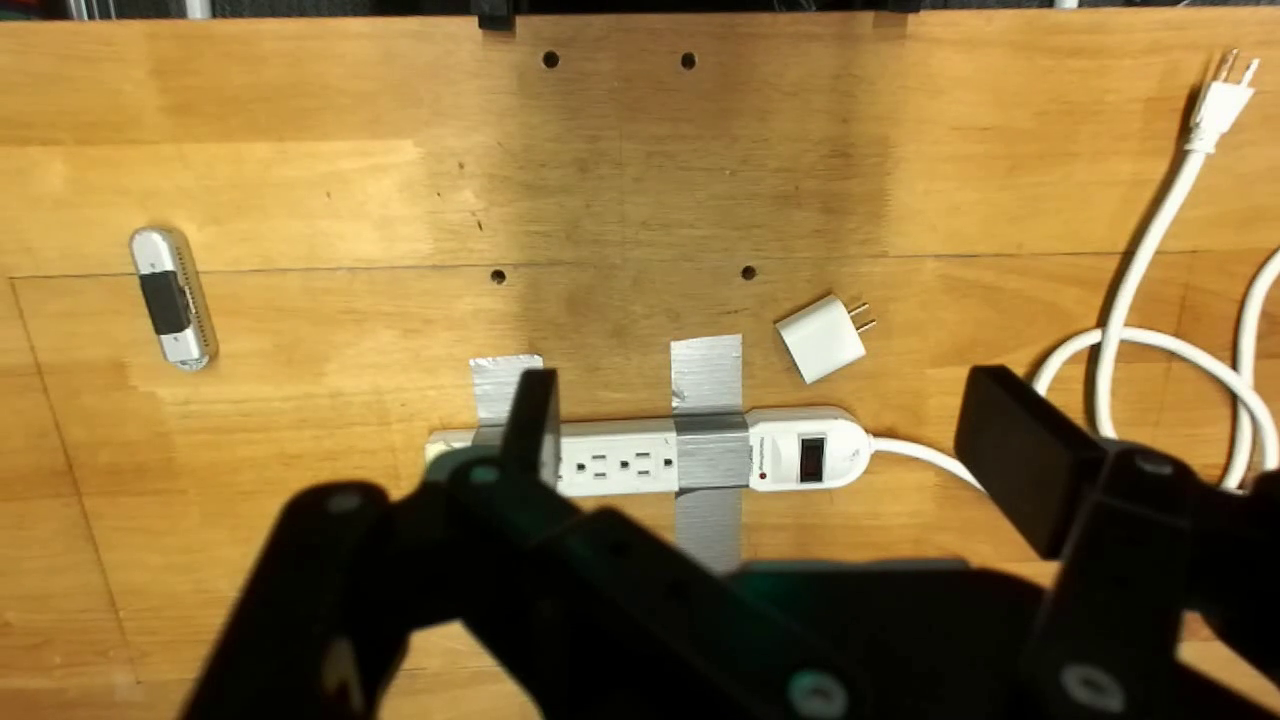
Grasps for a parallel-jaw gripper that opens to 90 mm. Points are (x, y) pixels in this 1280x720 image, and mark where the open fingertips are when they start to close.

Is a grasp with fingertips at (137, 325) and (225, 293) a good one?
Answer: Yes

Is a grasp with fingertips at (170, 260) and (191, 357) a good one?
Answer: No

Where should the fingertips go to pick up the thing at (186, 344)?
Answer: [[130, 315], [223, 273]]

